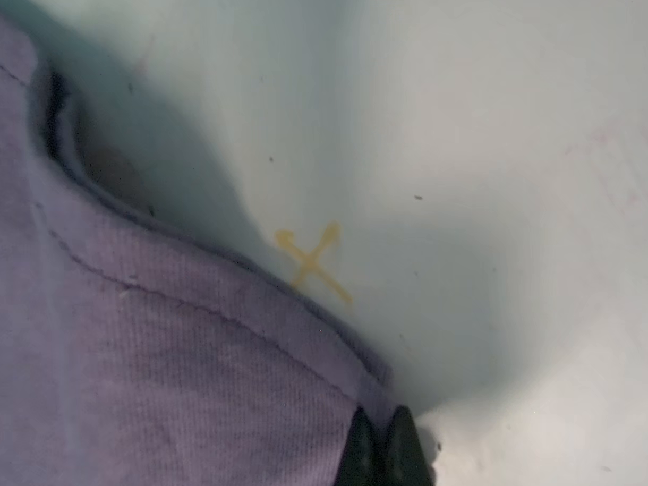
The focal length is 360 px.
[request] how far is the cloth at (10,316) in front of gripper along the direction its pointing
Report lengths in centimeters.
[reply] 2.6
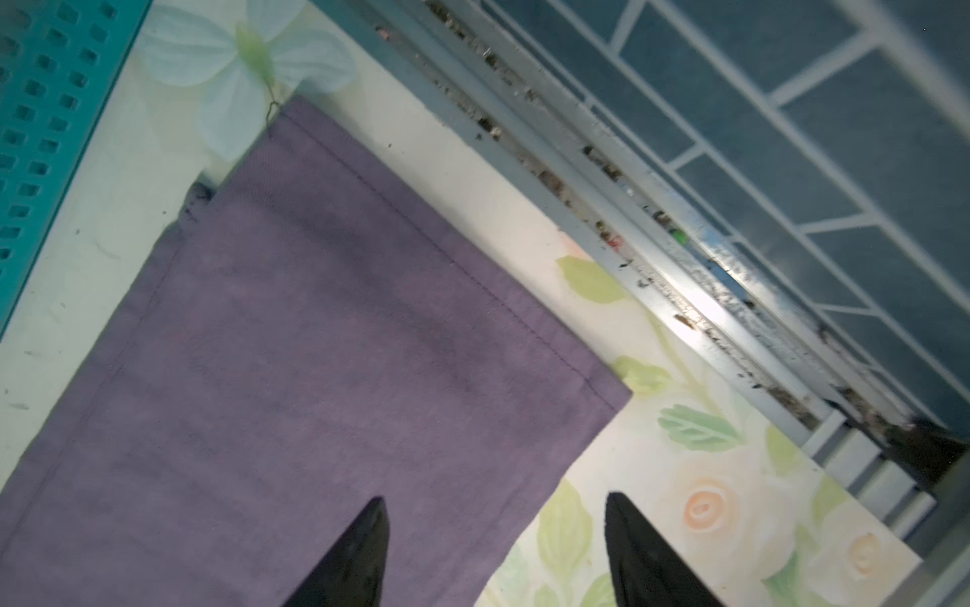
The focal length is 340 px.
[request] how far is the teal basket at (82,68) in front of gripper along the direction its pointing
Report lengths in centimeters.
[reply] 12.6
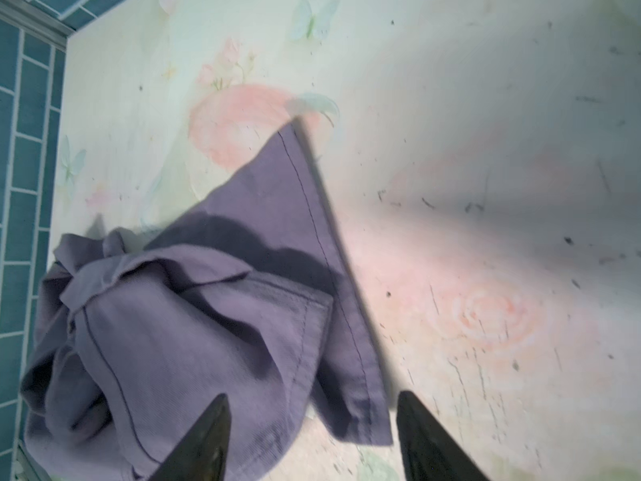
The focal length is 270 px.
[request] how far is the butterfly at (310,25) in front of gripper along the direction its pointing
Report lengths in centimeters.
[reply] 21.1
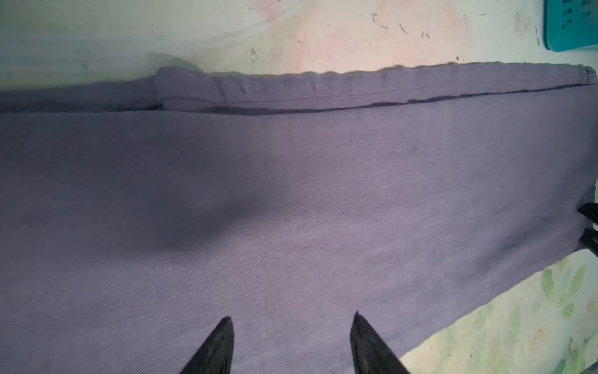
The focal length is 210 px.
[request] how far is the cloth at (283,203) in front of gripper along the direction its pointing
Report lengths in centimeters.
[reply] 7.6
